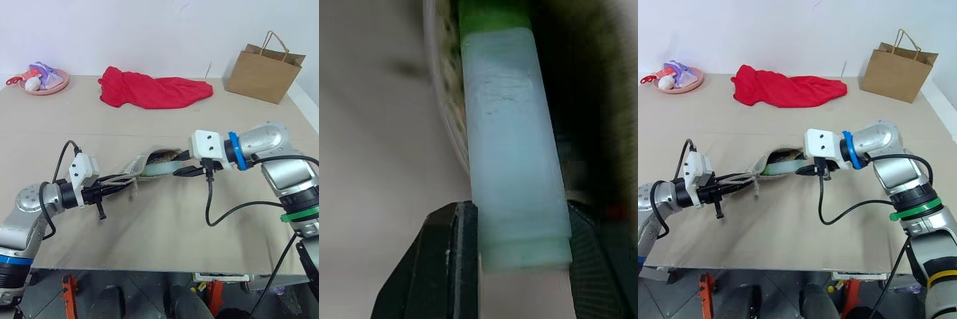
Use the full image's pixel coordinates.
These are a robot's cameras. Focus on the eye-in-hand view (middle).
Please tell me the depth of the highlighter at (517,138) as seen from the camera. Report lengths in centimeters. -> 9.6 cm
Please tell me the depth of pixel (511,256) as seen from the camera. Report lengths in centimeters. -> 8.2 cm
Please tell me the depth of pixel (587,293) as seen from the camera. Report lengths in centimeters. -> 7.4 cm
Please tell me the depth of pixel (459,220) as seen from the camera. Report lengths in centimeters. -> 7.9 cm
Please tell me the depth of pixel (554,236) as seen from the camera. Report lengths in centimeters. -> 8.3 cm
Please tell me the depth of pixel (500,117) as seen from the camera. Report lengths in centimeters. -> 10.0 cm
